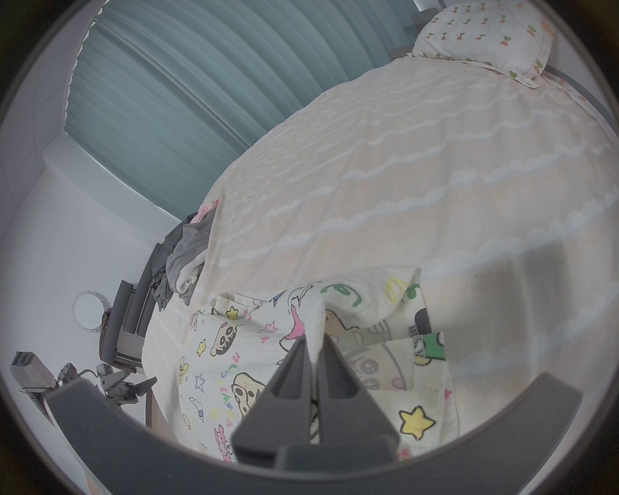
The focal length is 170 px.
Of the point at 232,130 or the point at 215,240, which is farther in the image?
the point at 232,130

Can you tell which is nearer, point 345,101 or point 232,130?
point 345,101

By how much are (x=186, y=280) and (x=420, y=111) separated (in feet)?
2.088

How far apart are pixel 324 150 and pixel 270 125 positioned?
117.9cm

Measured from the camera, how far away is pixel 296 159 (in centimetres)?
38.3

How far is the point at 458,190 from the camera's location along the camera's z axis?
0.121 m

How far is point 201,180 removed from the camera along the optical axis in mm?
1552

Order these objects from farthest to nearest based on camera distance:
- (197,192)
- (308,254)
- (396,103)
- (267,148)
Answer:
1. (197,192)
2. (267,148)
3. (396,103)
4. (308,254)

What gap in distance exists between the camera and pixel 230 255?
0.331 meters

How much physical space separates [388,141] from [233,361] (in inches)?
13.32

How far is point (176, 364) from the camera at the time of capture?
282mm

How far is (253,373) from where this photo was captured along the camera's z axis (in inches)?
4.13

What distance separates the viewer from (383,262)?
0.463 ft

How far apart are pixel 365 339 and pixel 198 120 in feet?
5.703

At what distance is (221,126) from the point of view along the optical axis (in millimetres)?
1090

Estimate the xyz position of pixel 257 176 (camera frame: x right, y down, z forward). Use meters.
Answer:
(-0.169, -0.233, 0.511)

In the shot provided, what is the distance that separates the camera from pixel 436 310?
99 millimetres

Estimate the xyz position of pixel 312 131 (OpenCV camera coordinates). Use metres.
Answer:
(0.010, -0.352, 0.441)

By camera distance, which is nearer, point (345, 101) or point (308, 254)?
point (308, 254)

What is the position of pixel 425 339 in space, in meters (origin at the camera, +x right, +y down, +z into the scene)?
(0.072, 0.057, 0.083)

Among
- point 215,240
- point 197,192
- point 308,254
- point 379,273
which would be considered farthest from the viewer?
point 197,192

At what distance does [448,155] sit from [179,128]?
1857mm

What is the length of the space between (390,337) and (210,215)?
0.617 m
